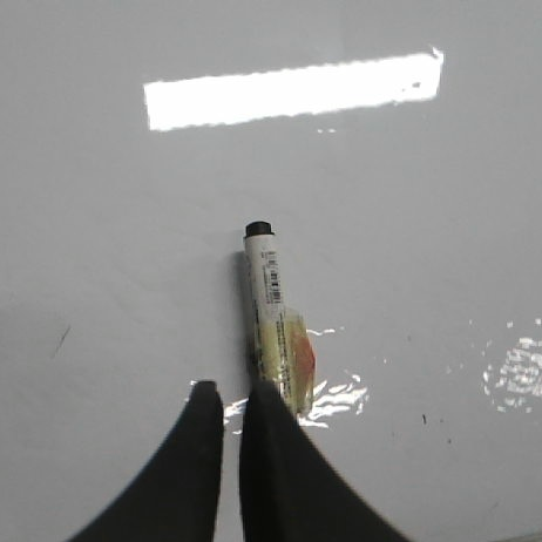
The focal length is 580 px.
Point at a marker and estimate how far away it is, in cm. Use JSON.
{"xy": [284, 354], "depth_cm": 27.2}
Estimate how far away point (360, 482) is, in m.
0.289
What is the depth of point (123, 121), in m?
0.304
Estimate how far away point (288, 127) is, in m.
0.317
